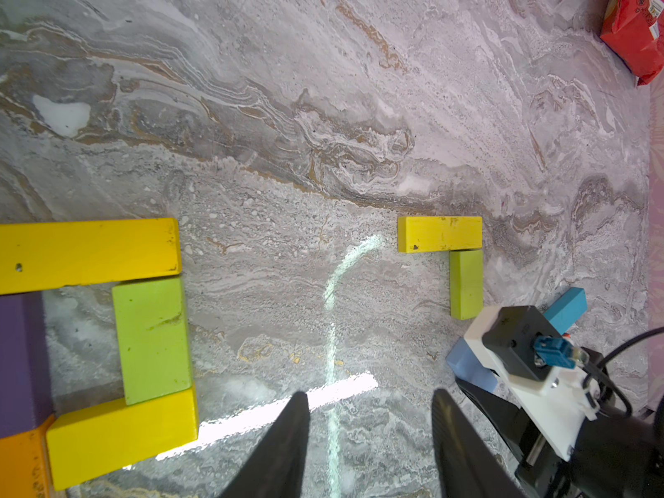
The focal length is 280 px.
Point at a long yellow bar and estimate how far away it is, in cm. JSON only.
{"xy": [76, 257], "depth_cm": 13.6}
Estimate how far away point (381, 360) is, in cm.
23.8
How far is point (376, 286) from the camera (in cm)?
23.4
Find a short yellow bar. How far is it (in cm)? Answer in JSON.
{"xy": [439, 234], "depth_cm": 24.6}
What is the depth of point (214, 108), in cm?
17.5
